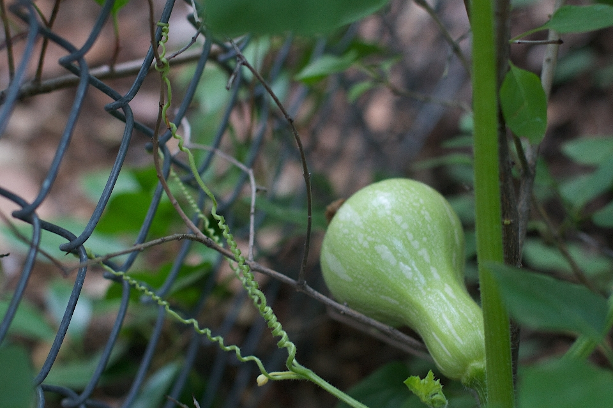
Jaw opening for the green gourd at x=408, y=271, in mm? 63 mm
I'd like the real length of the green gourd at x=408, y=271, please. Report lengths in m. 0.109 m
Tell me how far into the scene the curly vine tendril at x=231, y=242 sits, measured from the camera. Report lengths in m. 0.291 m
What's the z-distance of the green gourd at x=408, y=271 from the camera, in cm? 31.4 cm
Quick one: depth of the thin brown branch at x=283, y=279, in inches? 12.0 in
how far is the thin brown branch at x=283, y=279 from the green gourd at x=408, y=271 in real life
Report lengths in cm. 5.8 cm
